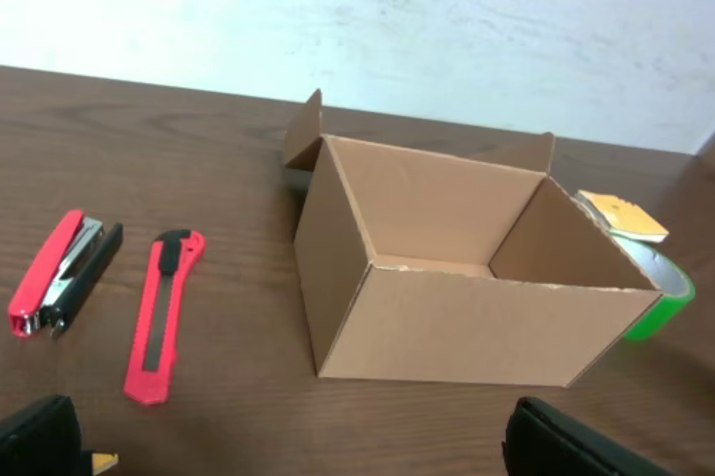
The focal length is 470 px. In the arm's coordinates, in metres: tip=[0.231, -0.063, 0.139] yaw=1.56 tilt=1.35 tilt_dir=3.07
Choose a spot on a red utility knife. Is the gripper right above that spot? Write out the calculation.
Red utility knife: at (178, 245)
Where the gripper would land: below the picture
Error right in the picture: about -0.049 m
Error up in the picture: about 0.217 m
Picture right, in the arm's axes = (cos(yaw), sin(yaw)) = (cos(1.56), sin(1.56)) = (0.011, 1.000)
Picture up, in the arm's axes = (-sin(yaw), cos(yaw)) = (-1.000, 0.011)
Move = error right * picture right + error up * picture up = -0.049 * (0.011, 1.000) + 0.217 * (-1.000, 0.011) = (-0.218, -0.047) m
Target = tip + move = (0.231, -0.063) + (-0.218, -0.047) = (0.013, -0.110) m
Distance to move = sqrt((-0.218)^2 + (-0.047)^2) = 0.223 m
Lined up (within 0.02 m)? 0.223 >= 0.02, so no
